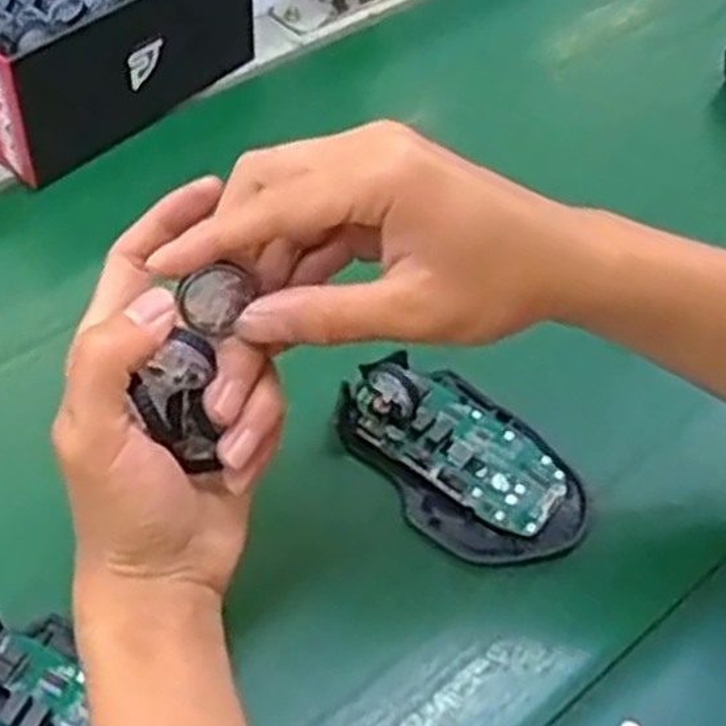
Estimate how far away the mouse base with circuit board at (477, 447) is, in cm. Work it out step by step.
Edge pixels: (360, 366), (554, 558)
Physical size ~ 12.1 cm
Apparent size = sqrt((554 - 360)**2 + (558 - 366)**2) = 273 px
Focal length ~ 1040 px
Distance = focal length * physical size / apparent size = 1040 * 12.1 / 273 = 46.1 cm
